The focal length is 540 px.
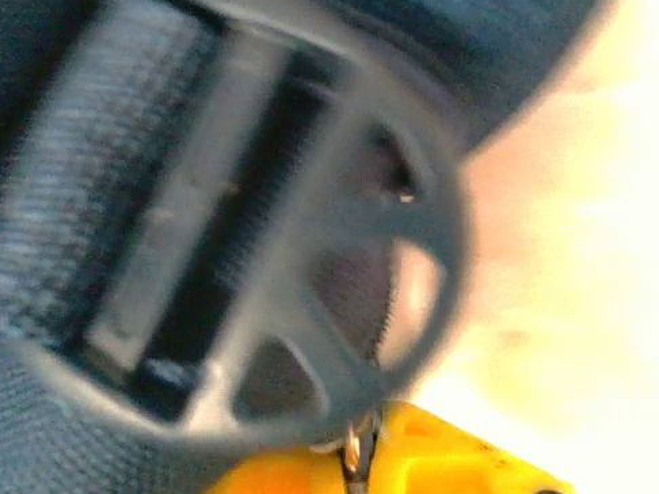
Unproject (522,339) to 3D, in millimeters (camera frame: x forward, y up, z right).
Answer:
(122, -22, 45)

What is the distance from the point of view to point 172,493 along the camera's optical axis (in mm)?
64

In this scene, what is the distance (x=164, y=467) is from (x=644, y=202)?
0.360ft

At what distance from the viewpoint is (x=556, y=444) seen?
11.8cm

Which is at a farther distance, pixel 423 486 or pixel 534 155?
pixel 534 155

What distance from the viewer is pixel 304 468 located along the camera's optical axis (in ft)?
0.234

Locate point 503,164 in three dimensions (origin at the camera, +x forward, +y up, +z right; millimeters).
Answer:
(127, 20, 43)

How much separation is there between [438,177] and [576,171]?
7.2 cm

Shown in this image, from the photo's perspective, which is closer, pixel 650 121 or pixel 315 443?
pixel 315 443

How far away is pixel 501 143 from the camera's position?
5.03 inches

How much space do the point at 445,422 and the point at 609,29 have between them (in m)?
0.101

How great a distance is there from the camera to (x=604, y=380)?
116mm

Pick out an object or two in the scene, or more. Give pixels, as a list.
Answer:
- grey strap buckle (265, 212)

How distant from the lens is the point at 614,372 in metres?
0.115

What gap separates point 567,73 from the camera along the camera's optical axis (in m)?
0.123

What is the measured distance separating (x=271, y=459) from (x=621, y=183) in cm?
9.7

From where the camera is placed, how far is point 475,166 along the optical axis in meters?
0.130
